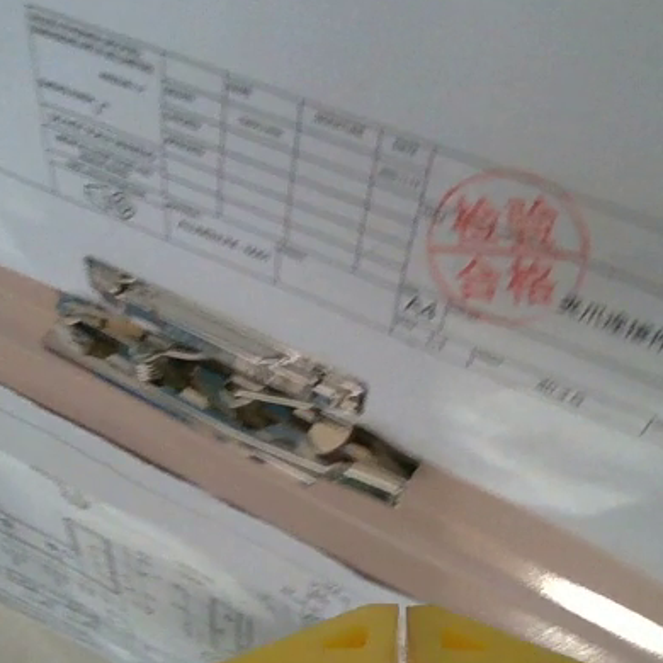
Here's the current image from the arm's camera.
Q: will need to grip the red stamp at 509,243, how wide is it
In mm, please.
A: 25
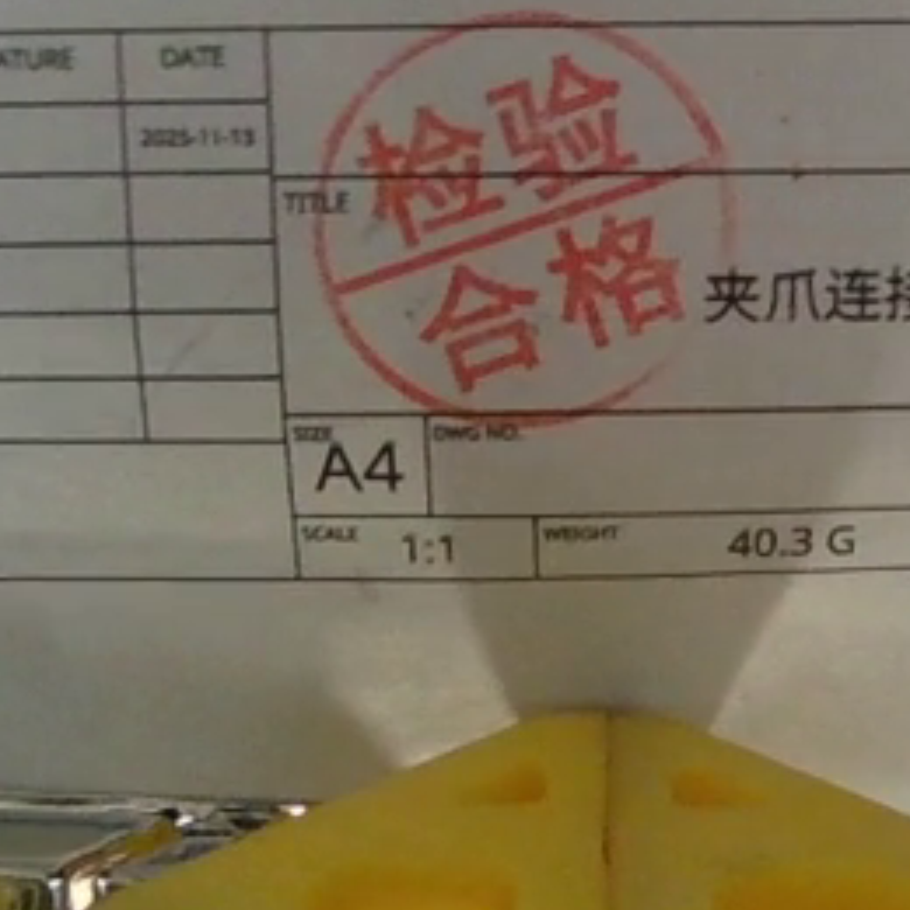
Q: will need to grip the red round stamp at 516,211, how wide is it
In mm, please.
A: 24
